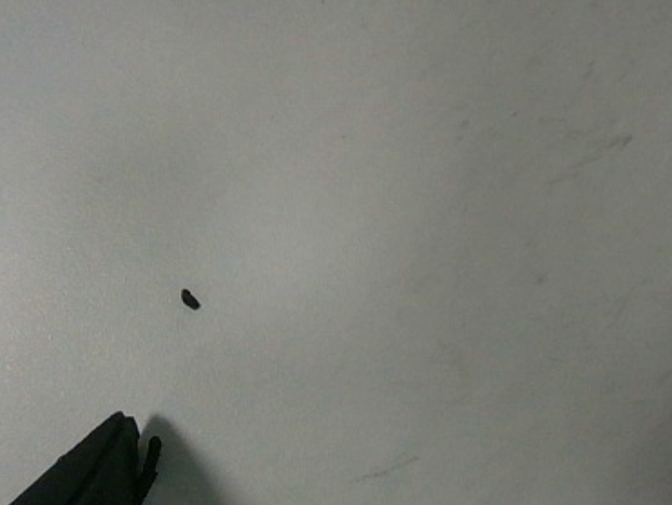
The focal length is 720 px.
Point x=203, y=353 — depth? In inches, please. approx. 4.0 inches
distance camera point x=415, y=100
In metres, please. approx. 0.104 metres
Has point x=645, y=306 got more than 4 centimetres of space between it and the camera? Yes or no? yes
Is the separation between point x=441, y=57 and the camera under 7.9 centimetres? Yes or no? no
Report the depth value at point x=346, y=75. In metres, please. approx. 0.104 metres
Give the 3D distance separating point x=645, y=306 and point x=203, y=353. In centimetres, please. approx. 6.2 centimetres
